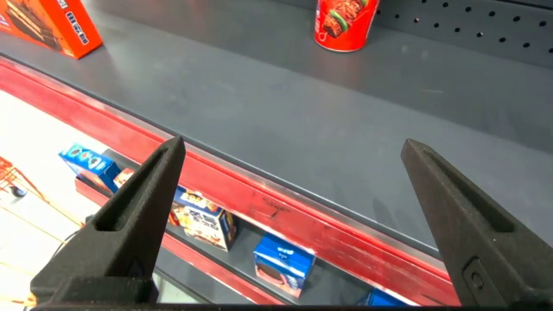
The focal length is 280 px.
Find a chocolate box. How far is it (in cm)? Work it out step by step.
Location: (285, 263)
Edges: (254, 250), (307, 277)
Size in the image = √((307 − 254)² + (277 − 250)²) = 59 px
True size ≈ 10.0 cm
Depth = focal length × true size ÷ size in the image = 280 × 10.0 ÷ 59 = 47.5 cm
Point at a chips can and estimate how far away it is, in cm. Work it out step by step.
Location: (344, 16)
Edges: (314, 25), (370, 25)
Size in the image = 370 − 314 = 56 px
True size ≈ 7.0 cm
Depth = focal length × true size ÷ size in the image = 280 × 7.0 ÷ 56 = 35.0 cm
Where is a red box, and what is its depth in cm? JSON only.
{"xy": [48, 22], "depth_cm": 32.2}
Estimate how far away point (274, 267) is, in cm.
50.1
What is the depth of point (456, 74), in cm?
37.1
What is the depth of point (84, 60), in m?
0.356
